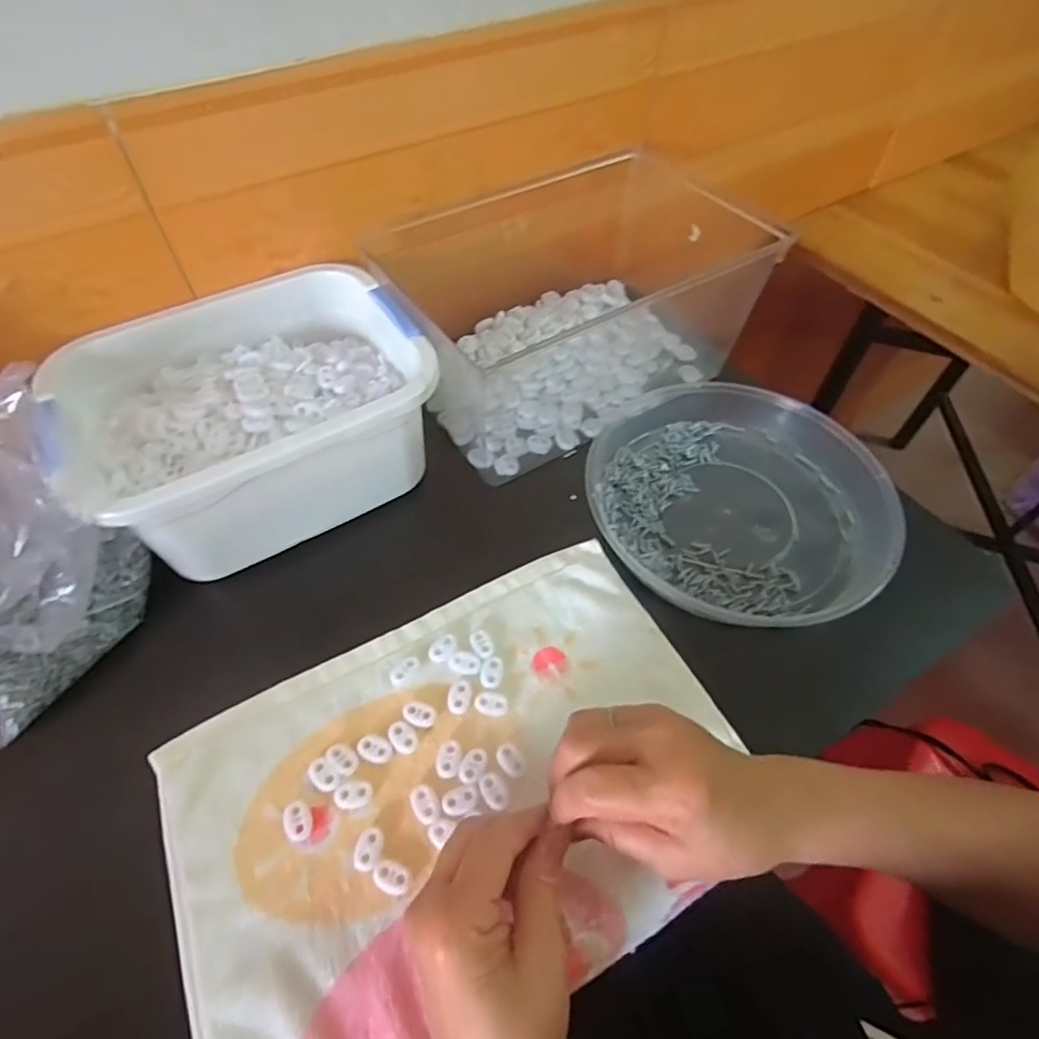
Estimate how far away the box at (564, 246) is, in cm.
55.4
